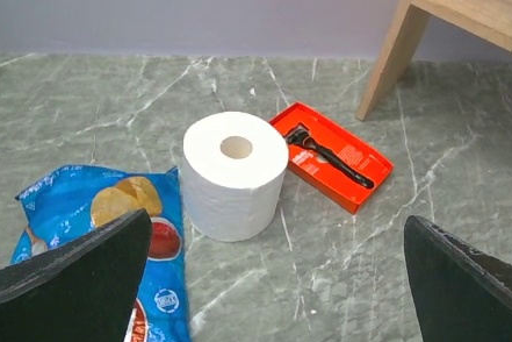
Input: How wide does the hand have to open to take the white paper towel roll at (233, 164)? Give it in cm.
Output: 10.5 centimetres
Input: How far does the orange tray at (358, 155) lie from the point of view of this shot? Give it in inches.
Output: 25.0 inches
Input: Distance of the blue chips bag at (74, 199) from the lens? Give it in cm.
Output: 46.8 centimetres
